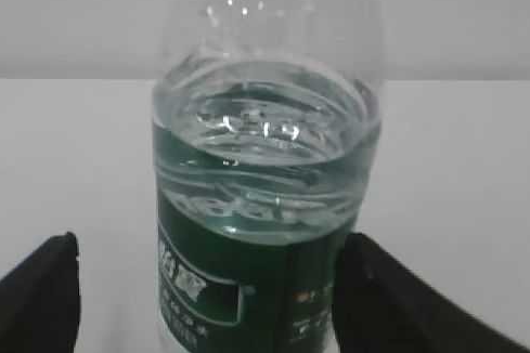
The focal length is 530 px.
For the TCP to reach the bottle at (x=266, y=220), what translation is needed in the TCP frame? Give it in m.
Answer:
Move 0.015 meters to the right, 0.004 meters up and 0.009 meters forward.
